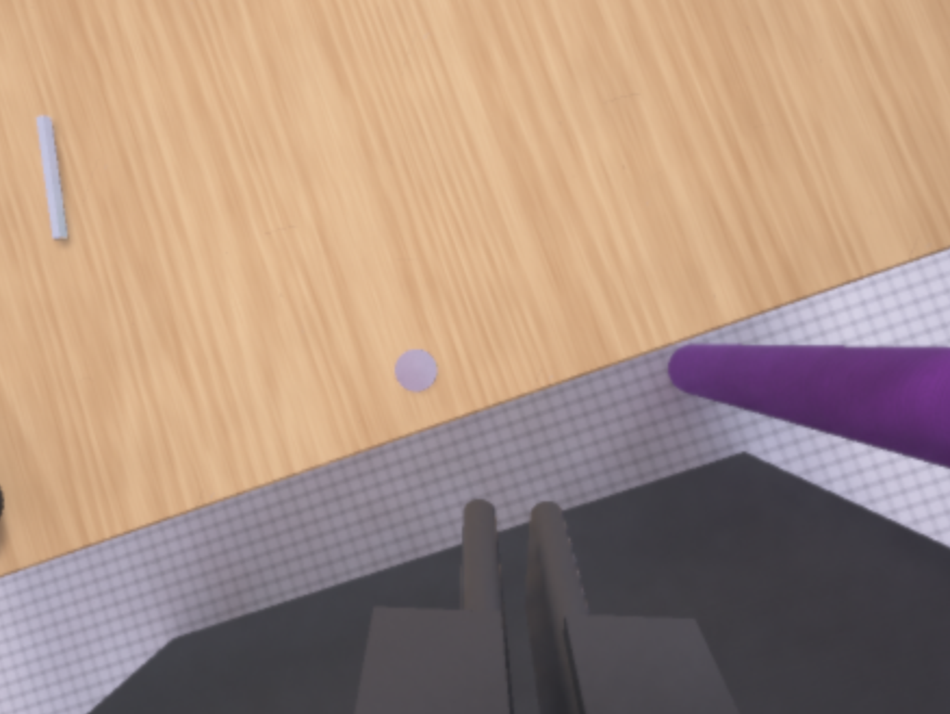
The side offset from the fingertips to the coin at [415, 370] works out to 0.03 meters to the left.
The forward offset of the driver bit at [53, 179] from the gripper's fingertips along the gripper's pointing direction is 0.31 meters.
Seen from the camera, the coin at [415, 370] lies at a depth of 0.39 meters.
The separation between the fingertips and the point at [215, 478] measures 0.32 meters.
